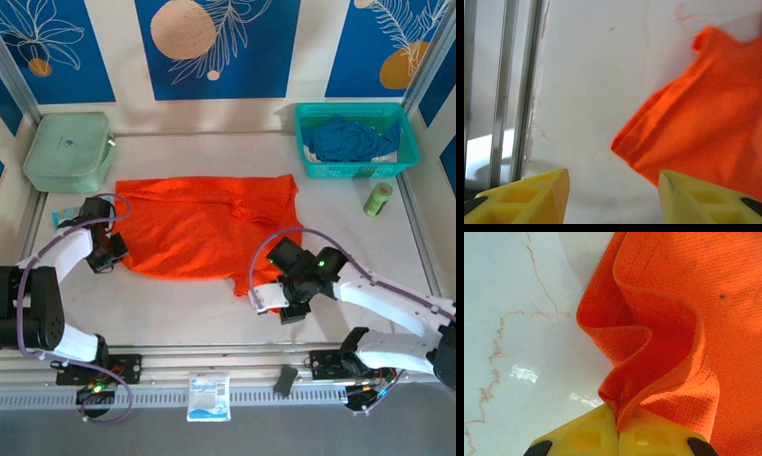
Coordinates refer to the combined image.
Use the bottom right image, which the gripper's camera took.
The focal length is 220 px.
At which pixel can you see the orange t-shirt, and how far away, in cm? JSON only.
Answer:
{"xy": [725, 314], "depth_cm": 10.4}

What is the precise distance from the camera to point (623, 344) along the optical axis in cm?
8.9

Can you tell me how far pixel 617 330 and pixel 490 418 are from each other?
3.26 inches

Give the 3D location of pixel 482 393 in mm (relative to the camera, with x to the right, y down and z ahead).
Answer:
(-65, 24, 109)

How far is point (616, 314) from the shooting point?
0.099m

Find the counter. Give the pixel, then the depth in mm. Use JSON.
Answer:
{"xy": [495, 286], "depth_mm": 94}

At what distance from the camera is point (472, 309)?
9.6 cm

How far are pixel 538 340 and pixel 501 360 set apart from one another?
0.020 meters

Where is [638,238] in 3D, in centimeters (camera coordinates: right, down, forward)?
(1.1, -4.6, 9.2)

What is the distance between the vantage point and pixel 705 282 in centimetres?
9.9

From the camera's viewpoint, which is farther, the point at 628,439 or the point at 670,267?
the point at 670,267

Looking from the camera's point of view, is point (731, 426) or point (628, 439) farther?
point (731, 426)

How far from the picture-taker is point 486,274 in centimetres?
9.2

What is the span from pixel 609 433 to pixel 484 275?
8.3cm

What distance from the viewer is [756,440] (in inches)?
4.56

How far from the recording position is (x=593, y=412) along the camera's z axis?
84mm

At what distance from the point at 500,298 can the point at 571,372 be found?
0.047m

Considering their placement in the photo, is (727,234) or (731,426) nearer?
(727,234)

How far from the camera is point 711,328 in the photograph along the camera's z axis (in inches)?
4.13
